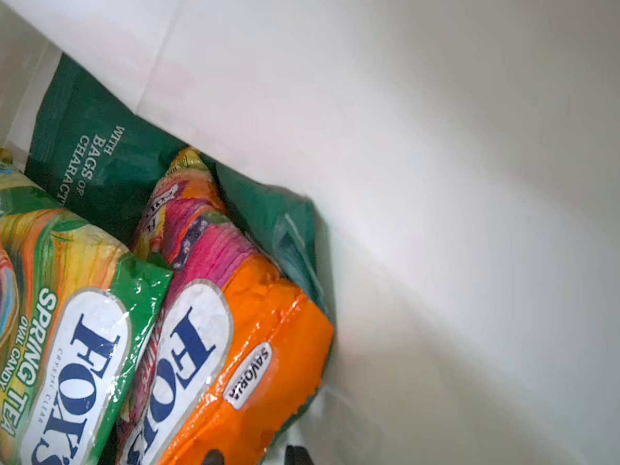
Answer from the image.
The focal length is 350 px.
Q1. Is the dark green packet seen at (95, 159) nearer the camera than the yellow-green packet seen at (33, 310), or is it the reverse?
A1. The yellow-green packet.

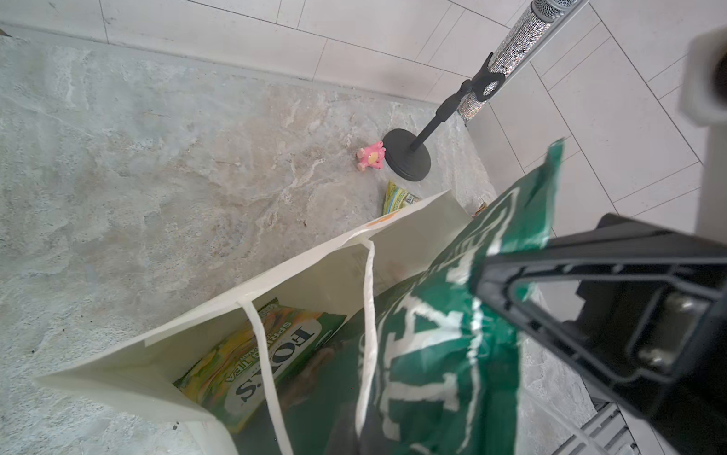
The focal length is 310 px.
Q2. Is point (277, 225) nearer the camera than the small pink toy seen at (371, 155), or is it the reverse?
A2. Point (277, 225).

